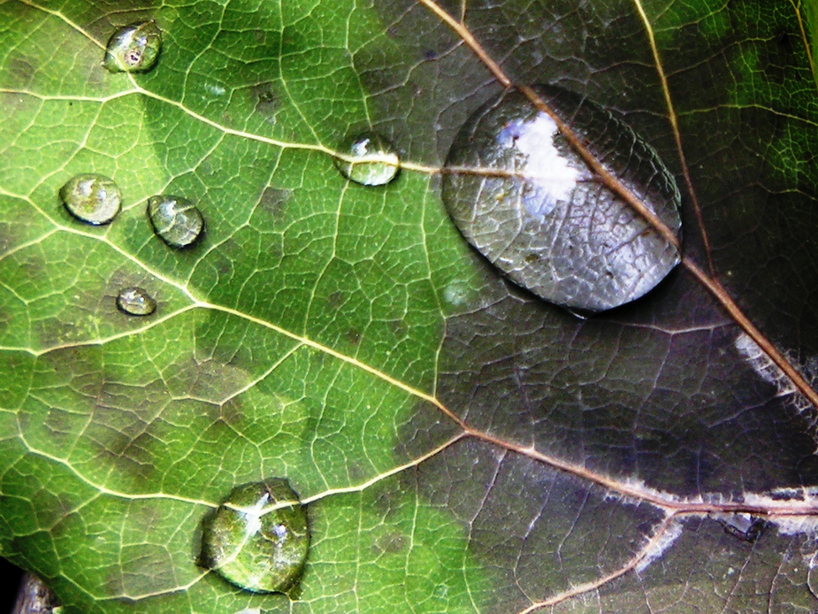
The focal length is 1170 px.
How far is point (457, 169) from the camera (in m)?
0.05
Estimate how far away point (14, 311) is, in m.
0.05
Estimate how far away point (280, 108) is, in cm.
5.3
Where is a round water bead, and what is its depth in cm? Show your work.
Location: (561, 201)
Edge pixels: (460, 129), (666, 272)
Apparent size = sqrt((666 - 460)^2 + (272 - 129)^2) = 251 px
Physical size ≈ 1.2 cm
Distance from the camera = focal length * physical size / apparent size = 1170 * 1.2 / 251 = 5.6 cm
